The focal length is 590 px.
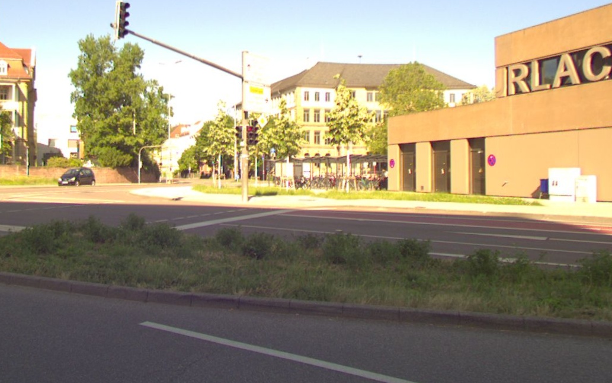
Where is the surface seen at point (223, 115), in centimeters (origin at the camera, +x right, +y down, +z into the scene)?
(-564, -499, 3984)

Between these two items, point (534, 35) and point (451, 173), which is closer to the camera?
point (534, 35)

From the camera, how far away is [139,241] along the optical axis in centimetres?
957

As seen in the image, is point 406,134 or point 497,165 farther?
point 406,134

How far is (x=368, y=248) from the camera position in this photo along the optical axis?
7.98 metres

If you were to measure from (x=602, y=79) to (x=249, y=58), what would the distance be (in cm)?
1380

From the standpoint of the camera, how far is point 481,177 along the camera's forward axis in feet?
105

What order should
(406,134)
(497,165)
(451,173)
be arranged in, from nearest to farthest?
1. (497,165)
2. (451,173)
3. (406,134)

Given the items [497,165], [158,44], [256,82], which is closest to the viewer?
[158,44]

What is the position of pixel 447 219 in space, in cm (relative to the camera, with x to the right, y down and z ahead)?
(355, 68, 1644)

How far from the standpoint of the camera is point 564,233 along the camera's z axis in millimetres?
13753

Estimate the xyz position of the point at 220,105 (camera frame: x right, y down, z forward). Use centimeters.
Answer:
(-589, -575, 4005)

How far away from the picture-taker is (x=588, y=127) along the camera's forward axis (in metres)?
26.0

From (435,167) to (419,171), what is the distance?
104 centimetres

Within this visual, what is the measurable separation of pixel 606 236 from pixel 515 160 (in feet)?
54.3

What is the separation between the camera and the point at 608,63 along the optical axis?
1005 inches

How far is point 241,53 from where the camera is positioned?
24425mm

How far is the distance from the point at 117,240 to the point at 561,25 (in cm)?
2319

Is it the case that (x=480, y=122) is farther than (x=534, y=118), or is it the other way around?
(x=480, y=122)

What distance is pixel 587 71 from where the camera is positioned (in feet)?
85.1

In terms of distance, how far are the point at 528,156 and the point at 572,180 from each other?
292cm

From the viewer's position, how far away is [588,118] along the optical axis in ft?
85.4

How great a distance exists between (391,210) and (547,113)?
10.6m
